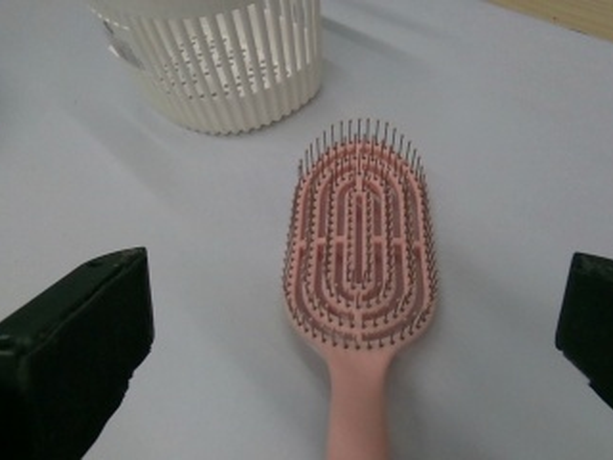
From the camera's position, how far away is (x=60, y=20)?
378mm

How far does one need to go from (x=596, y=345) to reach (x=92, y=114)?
32.1 centimetres

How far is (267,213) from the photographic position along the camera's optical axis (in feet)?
0.760

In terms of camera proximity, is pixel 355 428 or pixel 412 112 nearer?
pixel 355 428

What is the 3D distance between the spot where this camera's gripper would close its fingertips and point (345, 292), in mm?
79

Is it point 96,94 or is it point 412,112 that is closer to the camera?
point 412,112

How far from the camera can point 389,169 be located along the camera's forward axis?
22.4cm

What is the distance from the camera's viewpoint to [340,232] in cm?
21.1

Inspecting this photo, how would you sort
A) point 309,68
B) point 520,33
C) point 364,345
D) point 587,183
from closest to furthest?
point 364,345
point 587,183
point 309,68
point 520,33

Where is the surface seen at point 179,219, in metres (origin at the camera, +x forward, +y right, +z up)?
(0.237, -0.072, 0.006)

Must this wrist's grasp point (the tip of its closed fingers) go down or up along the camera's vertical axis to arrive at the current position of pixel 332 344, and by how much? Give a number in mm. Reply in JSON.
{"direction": "down", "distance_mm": 38}

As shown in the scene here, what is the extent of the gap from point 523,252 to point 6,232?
0.946 feet

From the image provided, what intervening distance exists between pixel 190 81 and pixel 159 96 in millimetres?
34

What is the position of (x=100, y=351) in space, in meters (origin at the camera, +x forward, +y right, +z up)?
(0.070, -0.035, -0.021)

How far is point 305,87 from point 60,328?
228mm

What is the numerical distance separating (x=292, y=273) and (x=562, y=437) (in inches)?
5.07

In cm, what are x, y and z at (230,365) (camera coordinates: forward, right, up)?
(18.9, -3.4, -6.1)

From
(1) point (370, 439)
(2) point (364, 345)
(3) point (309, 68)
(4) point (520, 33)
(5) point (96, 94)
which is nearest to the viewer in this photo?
(1) point (370, 439)

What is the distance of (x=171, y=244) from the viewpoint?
0.229 meters

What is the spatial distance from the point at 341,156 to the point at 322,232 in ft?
0.155

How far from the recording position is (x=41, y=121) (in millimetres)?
301

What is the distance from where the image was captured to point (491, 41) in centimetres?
28.8

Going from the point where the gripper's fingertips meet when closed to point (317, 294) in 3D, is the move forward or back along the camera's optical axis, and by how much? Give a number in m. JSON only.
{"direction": "forward", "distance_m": 0.079}

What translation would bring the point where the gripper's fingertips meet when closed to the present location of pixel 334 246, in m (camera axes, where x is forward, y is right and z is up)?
(0.093, 0.004, 0.001)

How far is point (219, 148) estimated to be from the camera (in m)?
0.264

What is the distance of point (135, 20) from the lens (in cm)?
20.3
